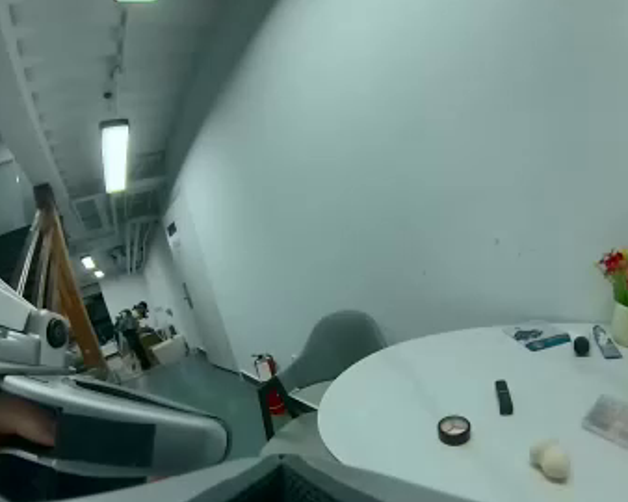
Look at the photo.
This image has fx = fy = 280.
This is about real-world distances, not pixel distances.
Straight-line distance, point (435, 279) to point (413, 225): eighteen centimetres.
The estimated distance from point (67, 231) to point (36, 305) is three hundred nine centimetres.
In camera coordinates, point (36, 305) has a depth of ninety-six centimetres.
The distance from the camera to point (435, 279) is eighty-seven centimetres.
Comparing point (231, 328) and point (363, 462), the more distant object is point (231, 328).
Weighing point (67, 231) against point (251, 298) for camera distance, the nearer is point (251, 298).
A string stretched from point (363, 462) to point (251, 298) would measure one hundred seventy-two centimetres.
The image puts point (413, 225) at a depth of ninety-one centimetres.
